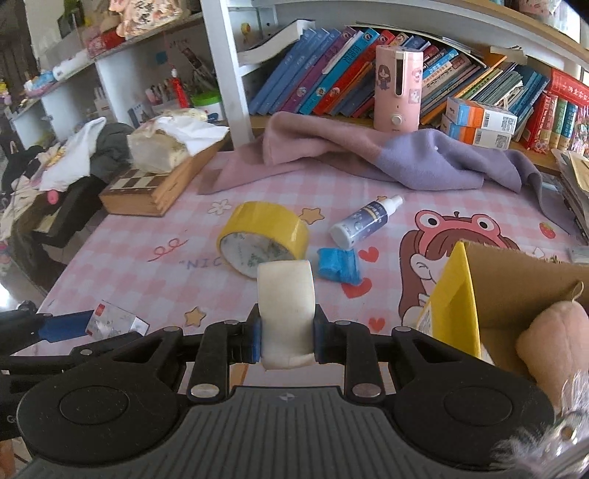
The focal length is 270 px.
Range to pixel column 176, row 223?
approximately 40.1 centimetres
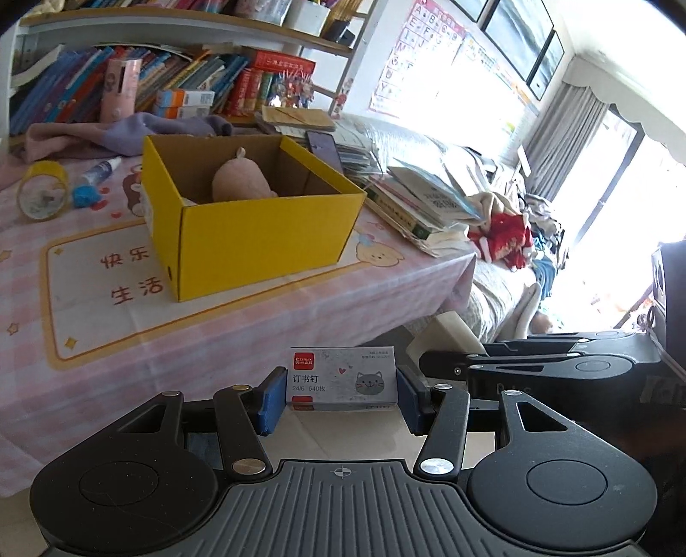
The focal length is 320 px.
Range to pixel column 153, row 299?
approximately 30.5 centimetres
